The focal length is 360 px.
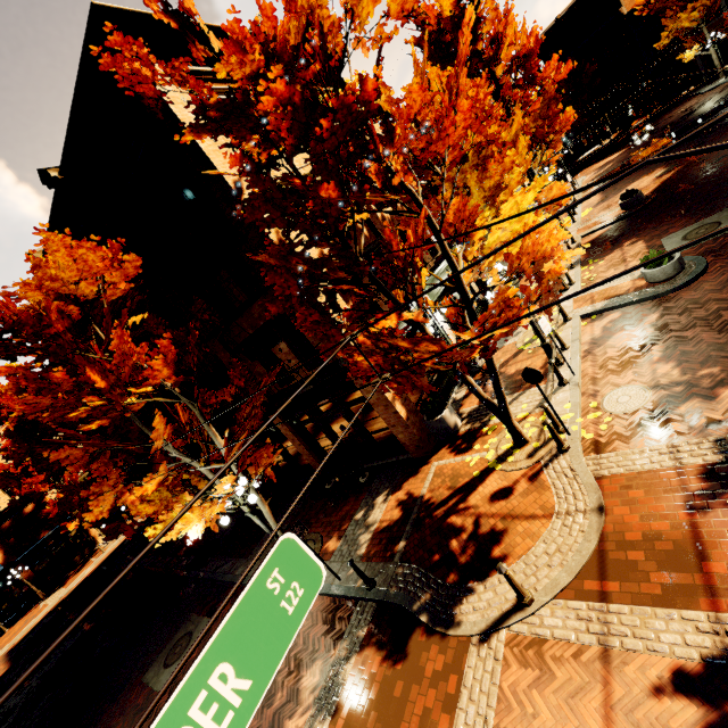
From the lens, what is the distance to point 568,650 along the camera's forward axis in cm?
530

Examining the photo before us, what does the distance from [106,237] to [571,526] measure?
16.8 meters

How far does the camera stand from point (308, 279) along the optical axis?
25.3 ft

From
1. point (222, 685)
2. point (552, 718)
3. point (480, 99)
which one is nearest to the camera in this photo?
point (222, 685)

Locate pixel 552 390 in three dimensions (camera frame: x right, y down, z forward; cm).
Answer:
(484, 69, 937)

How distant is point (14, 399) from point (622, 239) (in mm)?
25405

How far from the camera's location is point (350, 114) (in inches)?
195

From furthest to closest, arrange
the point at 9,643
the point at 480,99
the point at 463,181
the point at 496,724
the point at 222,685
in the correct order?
the point at 9,643 → the point at 463,181 → the point at 480,99 → the point at 496,724 → the point at 222,685

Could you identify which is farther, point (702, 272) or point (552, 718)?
point (702, 272)

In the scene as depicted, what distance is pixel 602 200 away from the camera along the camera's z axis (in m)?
23.9

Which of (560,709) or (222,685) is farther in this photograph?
(560,709)

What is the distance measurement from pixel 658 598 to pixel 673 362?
5727mm

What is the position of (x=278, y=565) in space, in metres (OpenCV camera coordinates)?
(-0.56, 1.33, 2.39)

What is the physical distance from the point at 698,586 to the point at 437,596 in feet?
13.9

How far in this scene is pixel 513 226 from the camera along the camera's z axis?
765 centimetres

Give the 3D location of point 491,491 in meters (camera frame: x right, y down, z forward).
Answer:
(3.03, 3.03, 8.62)

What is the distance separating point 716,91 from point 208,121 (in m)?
42.3

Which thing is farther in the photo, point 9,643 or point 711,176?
point 9,643

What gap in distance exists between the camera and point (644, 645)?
4820mm

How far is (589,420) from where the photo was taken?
343 inches

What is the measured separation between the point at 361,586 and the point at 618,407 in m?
7.39

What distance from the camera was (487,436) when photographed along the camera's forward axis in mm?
10539

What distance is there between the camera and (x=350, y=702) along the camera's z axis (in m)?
6.70
